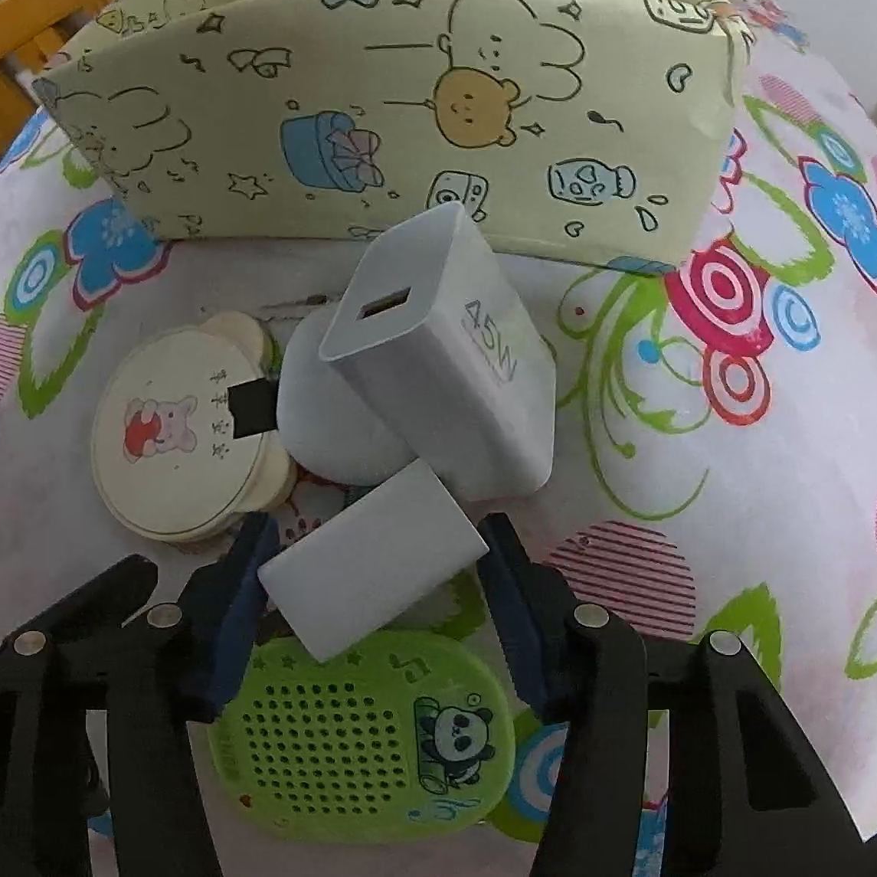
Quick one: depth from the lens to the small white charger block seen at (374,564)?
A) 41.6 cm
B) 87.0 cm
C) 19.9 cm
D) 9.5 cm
D
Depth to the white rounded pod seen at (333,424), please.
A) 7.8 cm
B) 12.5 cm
B
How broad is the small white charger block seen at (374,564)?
2.5 cm
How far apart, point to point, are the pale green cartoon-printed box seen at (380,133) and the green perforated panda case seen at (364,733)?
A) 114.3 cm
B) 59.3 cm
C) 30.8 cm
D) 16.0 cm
D
